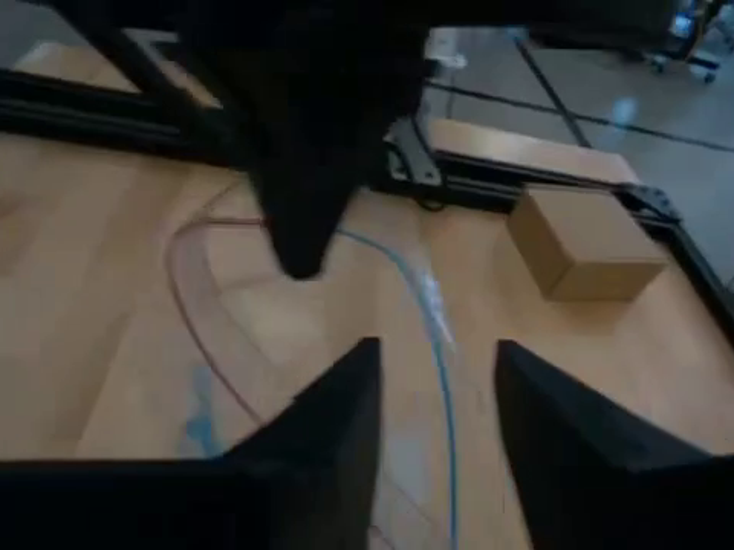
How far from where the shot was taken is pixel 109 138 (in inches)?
18.25

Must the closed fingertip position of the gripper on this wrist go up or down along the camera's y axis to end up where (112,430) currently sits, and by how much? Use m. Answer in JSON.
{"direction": "down", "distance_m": 0.069}

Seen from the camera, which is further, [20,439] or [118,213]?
[118,213]

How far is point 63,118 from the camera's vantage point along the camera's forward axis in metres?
0.462

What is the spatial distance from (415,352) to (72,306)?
24.0cm

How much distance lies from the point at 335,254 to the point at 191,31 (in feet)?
0.967

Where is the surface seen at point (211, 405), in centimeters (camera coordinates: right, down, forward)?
(-9.6, 8.1, 31.0)

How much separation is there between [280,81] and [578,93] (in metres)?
3.436

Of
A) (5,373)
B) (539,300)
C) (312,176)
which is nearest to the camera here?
(312,176)

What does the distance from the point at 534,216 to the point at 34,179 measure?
0.436 m

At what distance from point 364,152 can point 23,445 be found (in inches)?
9.93

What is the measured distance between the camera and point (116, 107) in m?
0.481

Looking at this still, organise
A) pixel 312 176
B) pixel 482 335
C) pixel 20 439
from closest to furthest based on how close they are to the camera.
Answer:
pixel 312 176
pixel 20 439
pixel 482 335

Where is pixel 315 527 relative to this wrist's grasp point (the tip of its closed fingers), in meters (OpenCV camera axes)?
(-0.021, 0.009, -0.054)

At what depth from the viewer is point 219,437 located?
296mm

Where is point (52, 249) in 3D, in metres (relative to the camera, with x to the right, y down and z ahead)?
(-0.229, -0.018, 0.370)

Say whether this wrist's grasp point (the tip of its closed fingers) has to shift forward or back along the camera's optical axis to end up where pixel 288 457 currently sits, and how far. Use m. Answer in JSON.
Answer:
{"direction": "back", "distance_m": 0.049}

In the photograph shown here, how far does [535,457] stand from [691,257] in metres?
0.553

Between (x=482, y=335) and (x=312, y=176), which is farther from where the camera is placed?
(x=482, y=335)

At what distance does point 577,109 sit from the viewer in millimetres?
2882

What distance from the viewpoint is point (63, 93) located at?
0.477 meters

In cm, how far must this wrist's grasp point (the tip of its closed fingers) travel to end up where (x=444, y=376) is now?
26.3

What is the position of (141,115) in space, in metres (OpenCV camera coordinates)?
(-0.215, -0.153, 0.481)

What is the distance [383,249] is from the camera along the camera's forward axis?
0.450m

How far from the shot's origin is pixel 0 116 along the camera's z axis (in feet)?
1.471

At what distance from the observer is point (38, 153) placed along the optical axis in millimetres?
442

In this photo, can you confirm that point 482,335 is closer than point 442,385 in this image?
No
